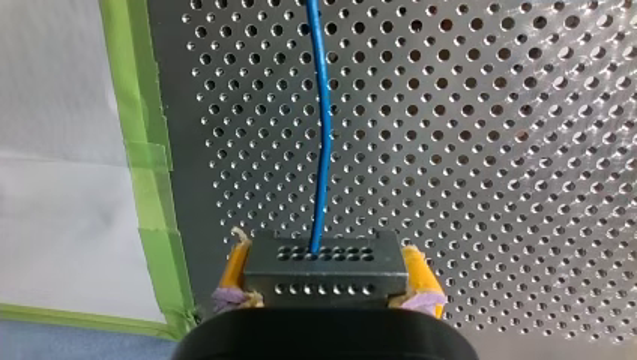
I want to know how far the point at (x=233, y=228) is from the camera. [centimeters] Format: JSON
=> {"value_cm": 42.6}
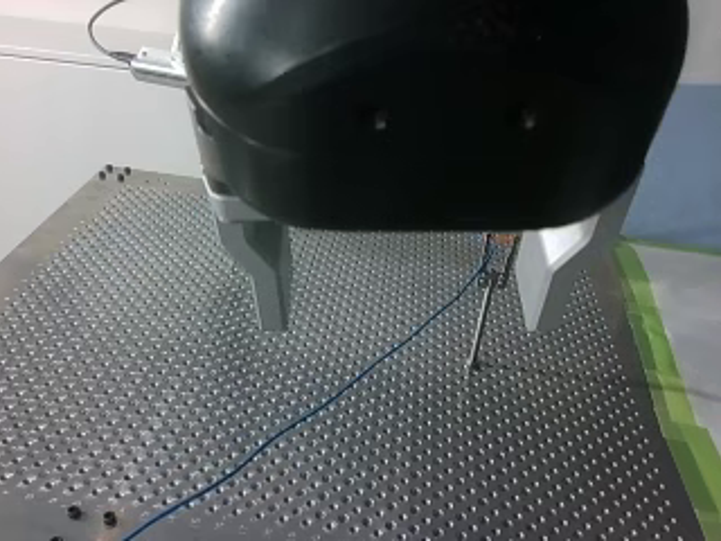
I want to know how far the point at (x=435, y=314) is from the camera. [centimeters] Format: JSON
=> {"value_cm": 85.2}
